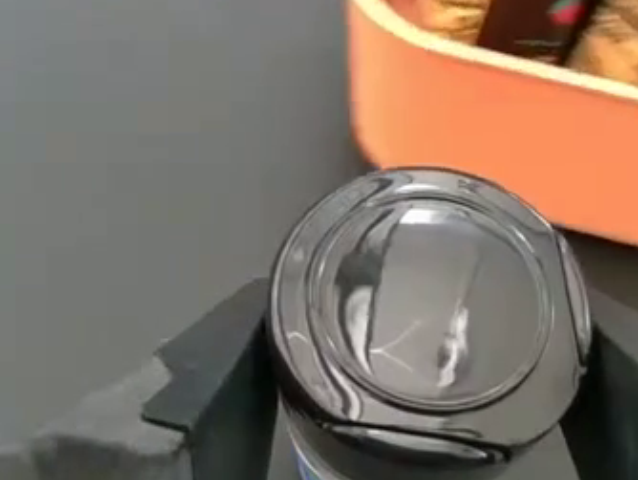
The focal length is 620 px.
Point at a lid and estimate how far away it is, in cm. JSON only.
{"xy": [430, 316], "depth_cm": 8.2}
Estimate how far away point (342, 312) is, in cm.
8.2
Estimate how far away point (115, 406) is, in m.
0.06
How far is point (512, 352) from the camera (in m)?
0.08
